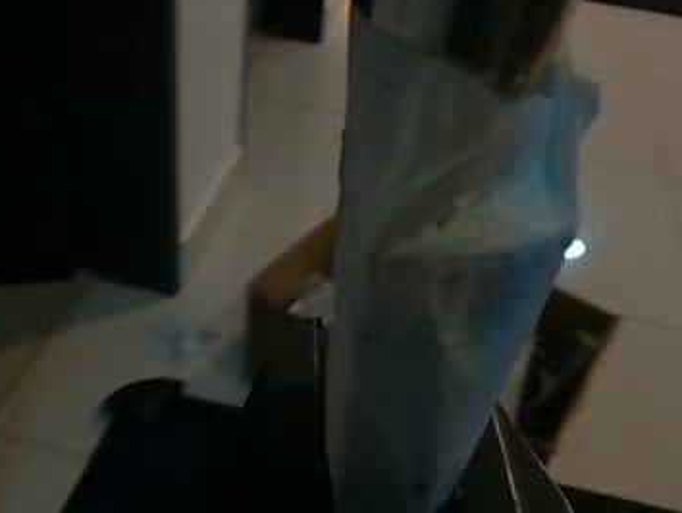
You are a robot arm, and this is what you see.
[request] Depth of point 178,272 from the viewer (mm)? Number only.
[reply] 1167
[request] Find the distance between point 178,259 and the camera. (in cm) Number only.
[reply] 114.7
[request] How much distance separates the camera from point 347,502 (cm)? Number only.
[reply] 6.6
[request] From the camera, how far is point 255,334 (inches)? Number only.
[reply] 40.1
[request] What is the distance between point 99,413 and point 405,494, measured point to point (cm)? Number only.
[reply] 99.1
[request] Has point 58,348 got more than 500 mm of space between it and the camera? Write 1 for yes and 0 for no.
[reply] 1
